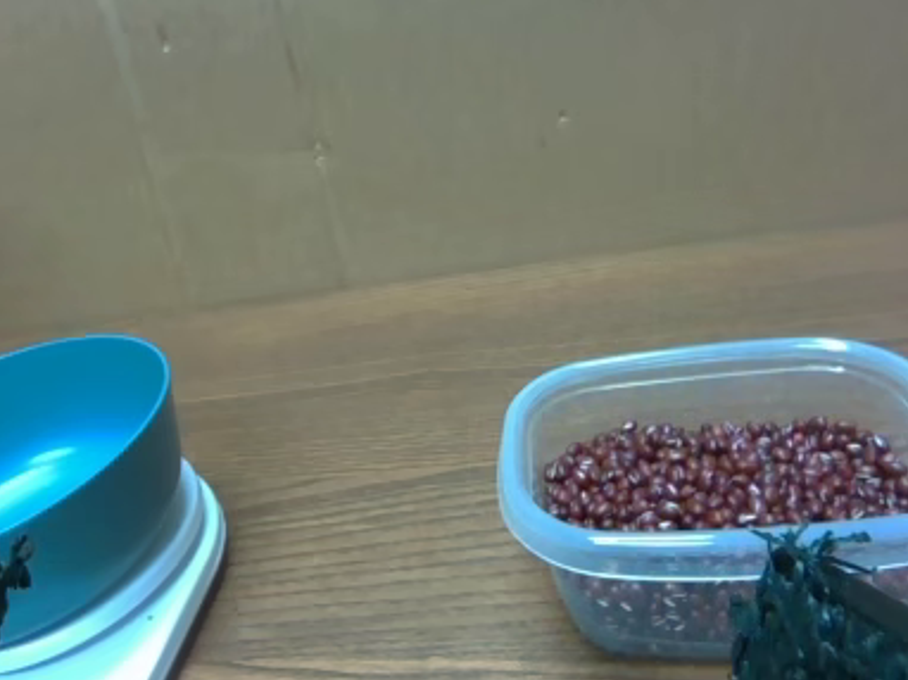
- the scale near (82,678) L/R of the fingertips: left
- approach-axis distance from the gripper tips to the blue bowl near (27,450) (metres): 0.268
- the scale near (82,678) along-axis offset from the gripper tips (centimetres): 14.2
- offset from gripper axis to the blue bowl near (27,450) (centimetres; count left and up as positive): [19.2, -17.0]
